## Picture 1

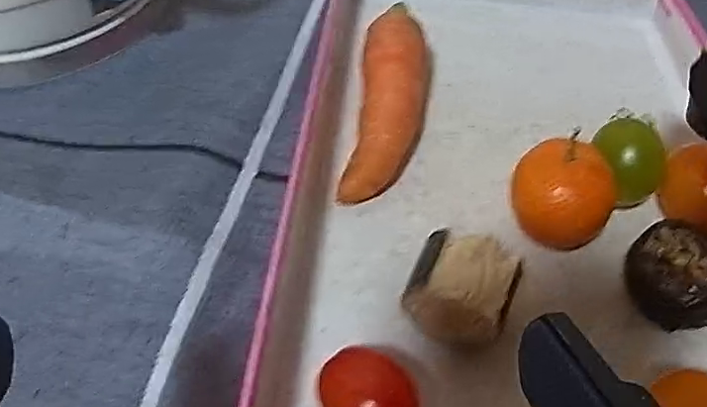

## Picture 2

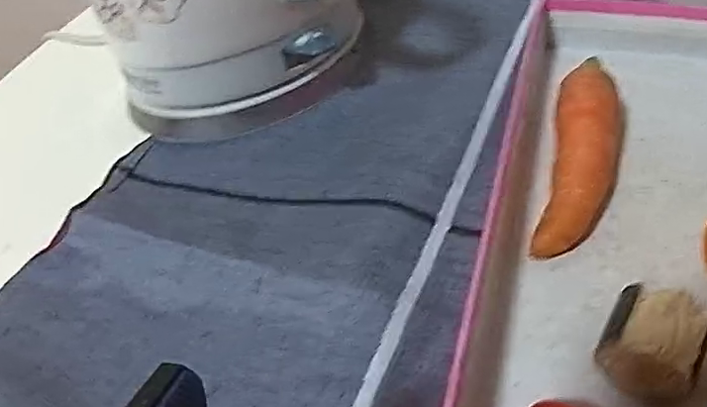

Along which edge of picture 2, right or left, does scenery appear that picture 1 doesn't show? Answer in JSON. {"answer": "left"}
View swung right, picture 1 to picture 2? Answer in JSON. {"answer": "no"}
